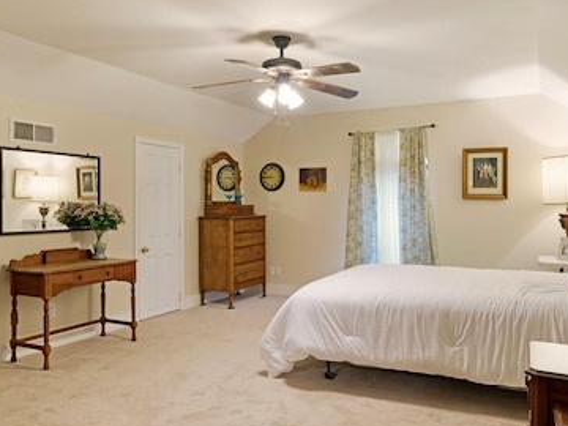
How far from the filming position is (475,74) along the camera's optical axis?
14.8 feet

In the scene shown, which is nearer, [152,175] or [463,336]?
[463,336]

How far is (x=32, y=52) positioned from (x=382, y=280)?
3.16 m

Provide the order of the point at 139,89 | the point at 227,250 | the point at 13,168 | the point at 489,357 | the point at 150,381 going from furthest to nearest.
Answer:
1. the point at 227,250
2. the point at 139,89
3. the point at 13,168
4. the point at 150,381
5. the point at 489,357

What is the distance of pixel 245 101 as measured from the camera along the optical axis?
231 inches

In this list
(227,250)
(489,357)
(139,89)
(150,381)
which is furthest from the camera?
(227,250)

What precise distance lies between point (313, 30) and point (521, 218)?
3252 mm

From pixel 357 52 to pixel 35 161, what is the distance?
9.34ft

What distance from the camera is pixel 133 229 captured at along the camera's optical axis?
17.3 feet

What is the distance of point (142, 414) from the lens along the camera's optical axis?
2908 mm

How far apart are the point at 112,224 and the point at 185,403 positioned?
205 cm

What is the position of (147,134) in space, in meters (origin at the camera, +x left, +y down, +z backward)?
(1.48, -0.85, -5.45)

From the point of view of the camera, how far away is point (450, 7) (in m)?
2.99

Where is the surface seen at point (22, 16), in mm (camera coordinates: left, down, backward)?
(1645, -1240, -3236)

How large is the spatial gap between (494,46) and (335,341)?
2.53m

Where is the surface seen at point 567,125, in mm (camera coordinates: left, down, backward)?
(-2982, -919, -4982)

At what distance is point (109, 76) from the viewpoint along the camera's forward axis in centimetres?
449

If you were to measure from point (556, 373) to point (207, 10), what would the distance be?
109 inches

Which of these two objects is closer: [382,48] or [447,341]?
[447,341]

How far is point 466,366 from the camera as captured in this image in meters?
2.91

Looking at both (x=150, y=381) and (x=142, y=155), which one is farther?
(x=142, y=155)

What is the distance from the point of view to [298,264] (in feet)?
21.5

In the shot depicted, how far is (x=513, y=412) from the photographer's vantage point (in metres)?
2.81
